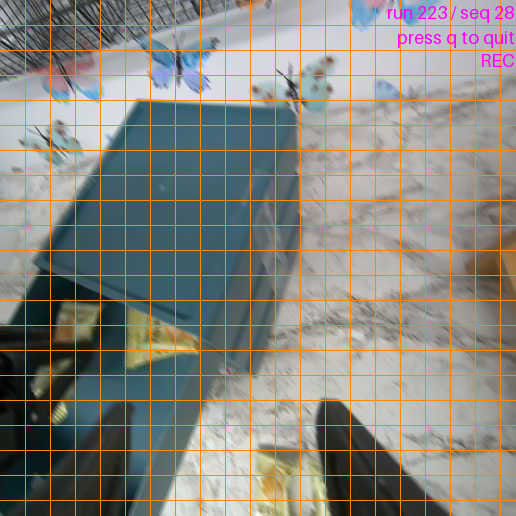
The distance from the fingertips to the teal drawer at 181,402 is 4.6 inches.
